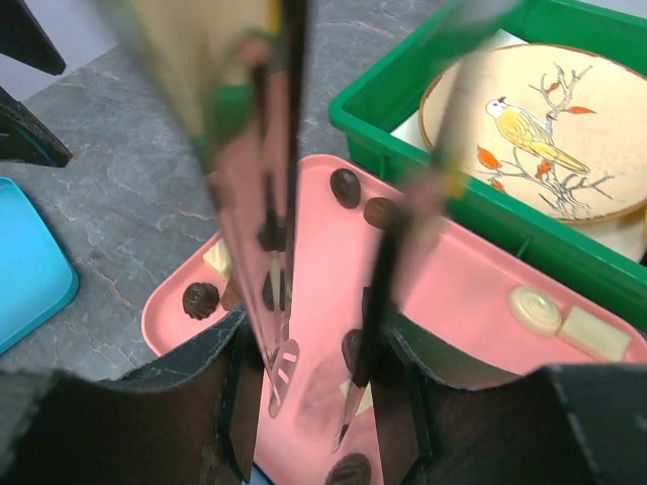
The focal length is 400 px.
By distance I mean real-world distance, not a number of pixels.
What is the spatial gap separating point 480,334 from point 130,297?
273 mm

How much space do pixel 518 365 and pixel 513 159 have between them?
16.5 cm

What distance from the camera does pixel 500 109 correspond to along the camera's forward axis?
1.150 feet

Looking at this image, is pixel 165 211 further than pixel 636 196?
Yes

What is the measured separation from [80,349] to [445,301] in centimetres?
28.2

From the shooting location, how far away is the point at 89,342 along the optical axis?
0.308m

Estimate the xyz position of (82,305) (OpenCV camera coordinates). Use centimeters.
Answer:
(-19.9, 5.2, 32.5)

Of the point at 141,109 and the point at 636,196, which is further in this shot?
the point at 141,109

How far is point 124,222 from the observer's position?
0.365 meters

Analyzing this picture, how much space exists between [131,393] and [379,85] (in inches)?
13.82

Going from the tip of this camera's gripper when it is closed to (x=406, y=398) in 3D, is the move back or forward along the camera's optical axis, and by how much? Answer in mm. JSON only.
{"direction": "back", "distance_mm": 73}

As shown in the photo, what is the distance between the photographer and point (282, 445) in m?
0.252

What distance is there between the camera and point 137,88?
470mm

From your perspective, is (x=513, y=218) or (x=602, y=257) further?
(x=513, y=218)

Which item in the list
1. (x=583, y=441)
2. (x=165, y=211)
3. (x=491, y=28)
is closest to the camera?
(x=583, y=441)

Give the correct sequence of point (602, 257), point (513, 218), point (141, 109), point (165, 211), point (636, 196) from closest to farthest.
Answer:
point (602, 257) → point (513, 218) → point (636, 196) → point (165, 211) → point (141, 109)

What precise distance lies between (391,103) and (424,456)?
35.5 centimetres

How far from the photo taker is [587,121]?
0.334 meters

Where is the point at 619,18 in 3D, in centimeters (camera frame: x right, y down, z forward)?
(25.7, -19.4, 33.9)

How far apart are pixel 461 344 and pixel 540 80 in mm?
261

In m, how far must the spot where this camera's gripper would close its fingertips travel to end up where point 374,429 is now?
0.145

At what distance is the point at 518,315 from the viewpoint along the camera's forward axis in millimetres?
272

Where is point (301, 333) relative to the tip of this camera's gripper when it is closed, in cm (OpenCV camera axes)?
(-1.3, 4.5, 14.0)

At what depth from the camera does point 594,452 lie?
3.0 cm

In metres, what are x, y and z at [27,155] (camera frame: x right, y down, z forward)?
(-0.171, -0.051, 0.227)

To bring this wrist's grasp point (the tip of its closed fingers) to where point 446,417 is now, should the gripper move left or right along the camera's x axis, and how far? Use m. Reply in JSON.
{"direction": "right", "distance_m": 0.019}

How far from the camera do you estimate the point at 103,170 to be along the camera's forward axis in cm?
40.4
